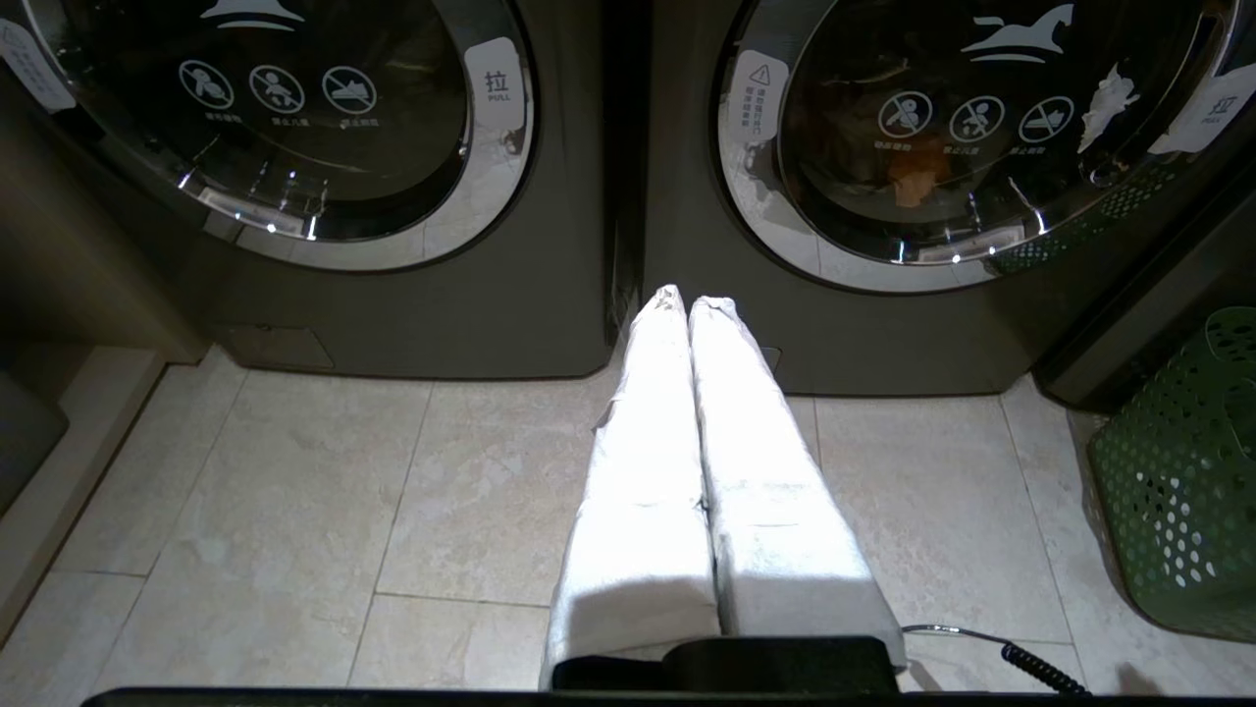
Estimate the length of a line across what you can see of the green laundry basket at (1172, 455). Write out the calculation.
True size: about 36.4 cm
Edges: (1172, 359), (1172, 627)
Apparent size = 627 - 359 = 268 px
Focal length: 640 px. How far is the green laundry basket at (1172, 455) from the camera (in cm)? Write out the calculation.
Depth = focal length * true size / apparent size = 640 * 36.4 / 268 = 86.9 cm
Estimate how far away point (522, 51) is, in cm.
62.5
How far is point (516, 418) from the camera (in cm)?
107.8
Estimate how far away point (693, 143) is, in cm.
69.8
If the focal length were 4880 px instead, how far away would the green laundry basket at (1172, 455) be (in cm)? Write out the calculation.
Depth = focal length * true size / apparent size = 4880 * 36.4 / 268 = 662.8 cm
